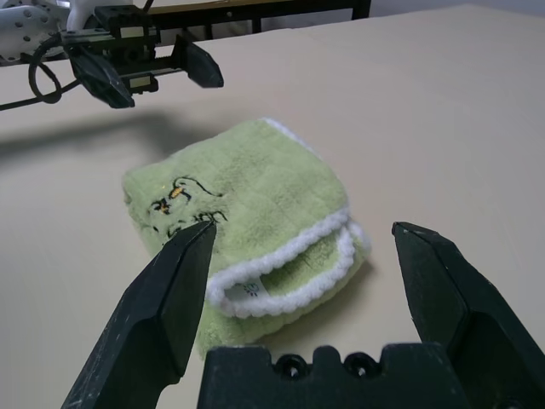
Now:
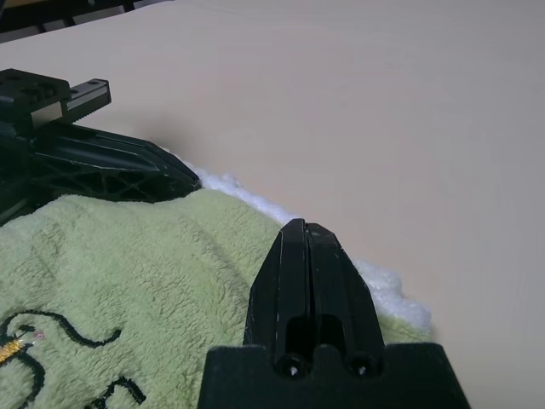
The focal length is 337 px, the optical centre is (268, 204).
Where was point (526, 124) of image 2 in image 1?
[511, 189]
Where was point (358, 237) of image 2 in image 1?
[355, 220]
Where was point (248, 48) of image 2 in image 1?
[336, 88]
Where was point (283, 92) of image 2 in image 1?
[348, 127]
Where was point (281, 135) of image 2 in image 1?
[334, 154]
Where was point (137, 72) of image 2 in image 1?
[254, 90]
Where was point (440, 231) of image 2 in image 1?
hidden
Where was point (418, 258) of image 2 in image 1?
[384, 239]
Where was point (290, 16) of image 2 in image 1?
[379, 69]
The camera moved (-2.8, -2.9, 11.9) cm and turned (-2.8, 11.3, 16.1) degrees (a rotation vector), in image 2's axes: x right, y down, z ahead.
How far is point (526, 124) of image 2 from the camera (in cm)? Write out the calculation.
Match in image 1: (511, 189)
Lens distortion: small
Corrected for the turn = (511, 189) rotated by (2.8, -11.3, -16.1) degrees = (410, 124)
Parallax in x = 410 - 526 = -116 px
Pixels from centre = 410 - 268 = 142 px
Depth = (focal length * move right - pixels from centre * move ahead) / parallax = (337 * (-2.8) - 142 * 11.9) / (-116) = (-943.6 - 1689.8) / (-116) = -2633.4 / (-116) = 22.7 cm
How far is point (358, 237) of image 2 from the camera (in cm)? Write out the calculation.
Match in image 1: (355, 220)
Lens distortion: small
Corrected for the turn = (355, 220) rotated by (2.8, -11.3, -16.1) degrees = (286, 189)
Parallax in x = 286 - 358 = -72 px
Pixels from centre = 286 - 268 = 18 px
Depth = (focal length * move right - pixels from centre * move ahead) / parallax = (337 * (-2.8) - 18 * 11.9) / (-72) = (-943.6 - 214.2) / (-72) = -1157.8 / (-72) = 16.1 cm
